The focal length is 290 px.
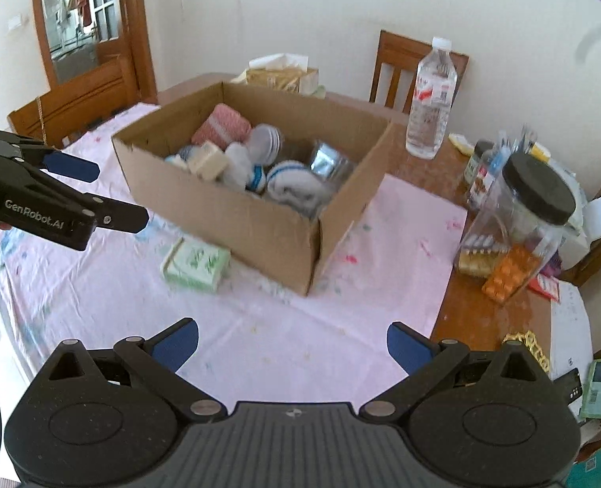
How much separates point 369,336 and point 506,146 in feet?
1.022

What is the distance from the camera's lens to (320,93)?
62.3 cm

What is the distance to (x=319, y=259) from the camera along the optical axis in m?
0.241

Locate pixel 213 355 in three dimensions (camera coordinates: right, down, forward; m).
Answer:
(-0.077, 0.098, 0.240)

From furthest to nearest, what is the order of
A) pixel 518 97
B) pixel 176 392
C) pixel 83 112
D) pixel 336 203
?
pixel 518 97 > pixel 83 112 > pixel 336 203 > pixel 176 392

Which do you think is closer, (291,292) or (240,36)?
(291,292)

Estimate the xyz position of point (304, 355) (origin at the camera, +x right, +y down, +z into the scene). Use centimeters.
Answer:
(0.4, 9.8, 24.5)

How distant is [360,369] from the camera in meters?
0.238

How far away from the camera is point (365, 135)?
36.4cm

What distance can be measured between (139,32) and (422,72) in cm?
215.0

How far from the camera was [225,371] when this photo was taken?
23.1 cm

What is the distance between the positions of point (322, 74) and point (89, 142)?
116.2 cm

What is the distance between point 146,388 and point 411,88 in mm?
1352

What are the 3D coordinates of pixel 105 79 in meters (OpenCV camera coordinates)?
(-0.549, -0.476, 0.602)

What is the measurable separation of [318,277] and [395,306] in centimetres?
8.5

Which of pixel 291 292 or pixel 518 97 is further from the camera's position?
pixel 518 97

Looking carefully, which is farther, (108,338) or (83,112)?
(83,112)

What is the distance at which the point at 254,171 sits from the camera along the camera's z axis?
364mm

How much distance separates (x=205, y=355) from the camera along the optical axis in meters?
0.239

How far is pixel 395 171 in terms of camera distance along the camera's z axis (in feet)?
1.468

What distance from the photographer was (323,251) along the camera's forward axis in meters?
0.242

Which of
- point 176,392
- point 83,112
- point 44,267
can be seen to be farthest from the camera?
point 83,112

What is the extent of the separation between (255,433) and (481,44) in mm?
1361
